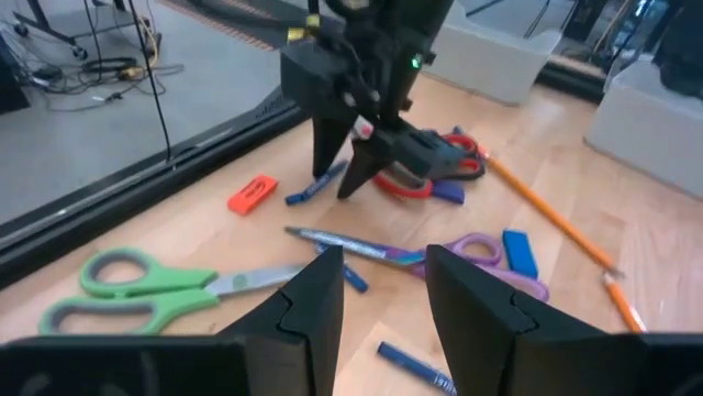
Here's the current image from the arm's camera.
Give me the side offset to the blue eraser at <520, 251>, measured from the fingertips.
13.1 cm right
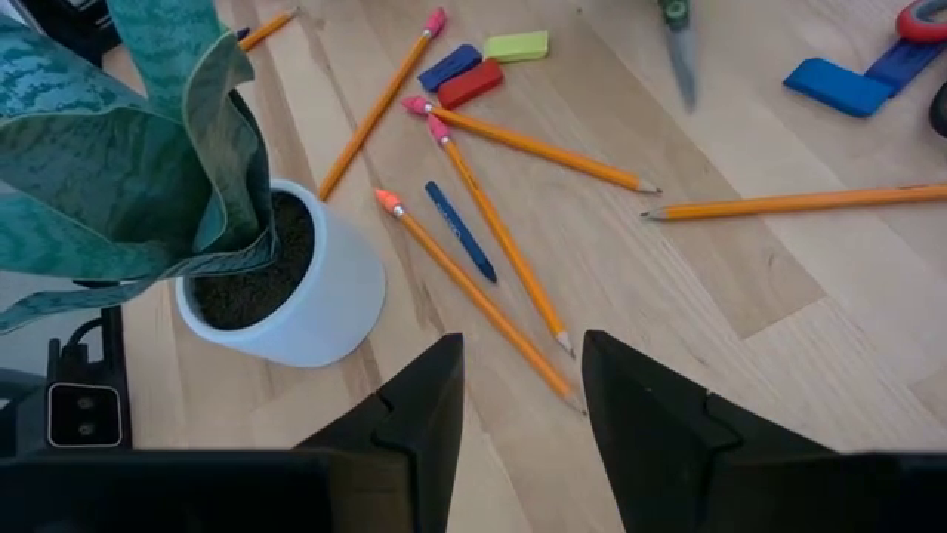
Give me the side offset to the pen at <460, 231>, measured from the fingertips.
2.0 cm left
